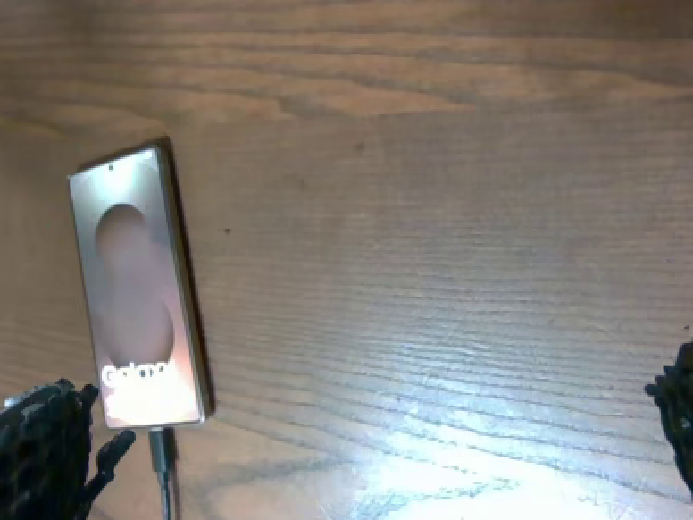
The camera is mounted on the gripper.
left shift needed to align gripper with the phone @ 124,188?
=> yes
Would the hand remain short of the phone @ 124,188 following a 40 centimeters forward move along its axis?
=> no
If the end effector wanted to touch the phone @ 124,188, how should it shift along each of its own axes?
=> left 14.1 centimeters / down 6.4 centimeters / forward 24.8 centimeters
